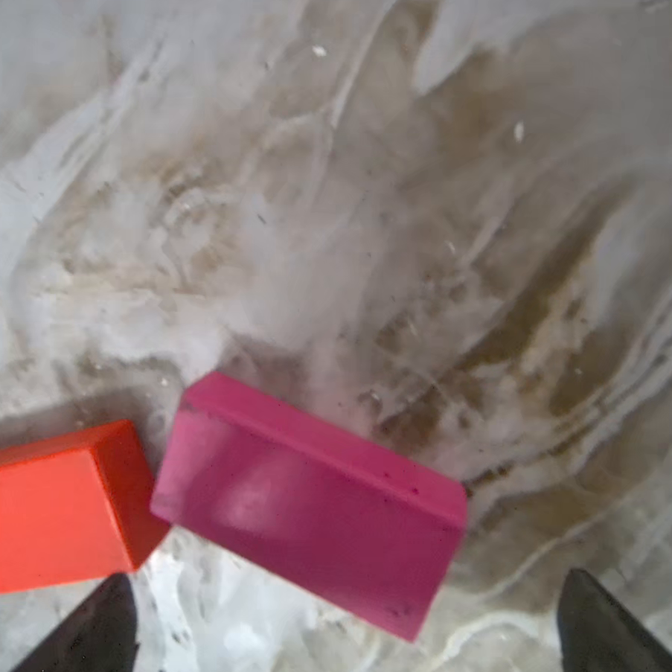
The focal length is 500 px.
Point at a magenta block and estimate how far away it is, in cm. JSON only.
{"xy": [312, 501], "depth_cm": 9.5}
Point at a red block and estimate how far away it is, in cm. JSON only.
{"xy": [24, 517], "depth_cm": 11.4}
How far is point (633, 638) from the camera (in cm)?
7.5
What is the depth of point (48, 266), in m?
0.116
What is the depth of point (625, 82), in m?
0.087
